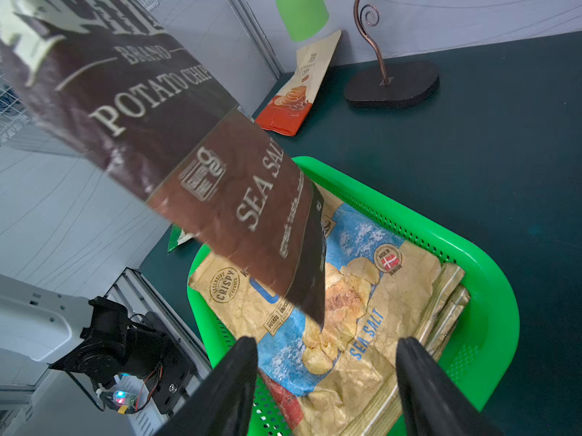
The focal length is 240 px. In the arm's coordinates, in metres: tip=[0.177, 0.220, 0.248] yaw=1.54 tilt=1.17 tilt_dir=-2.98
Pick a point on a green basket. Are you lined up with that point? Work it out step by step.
Green basket: pixel (479, 351)
Going straight down, the gripper lands at: (412, 394)
Gap right in the picture ≈ 0.068 m
Gap up in the picture ≈ 0.021 m
Picture right, in the arm's axes = (cos(yaw), sin(yaw)) = (cos(1.54), sin(1.54)) = (0.031, 1.000)
Picture up, in the arm's axes = (-sin(yaw), cos(yaw)) = (-1.000, 0.031)
Move = gap right * picture right + gap up * picture up = 0.068 * (0.031, 1.000) + 0.021 * (-1.000, 0.031) = (-0.019, 0.069) m
Target = tip + move = (0.177, 0.220) + (-0.019, 0.069) = (0.158, 0.289) m
Length of the move = sqrt((-0.019)^2 + 0.069^2) = 0.072 m
Lined up (within 0.02 m)? 0.072 >= 0.02, so no
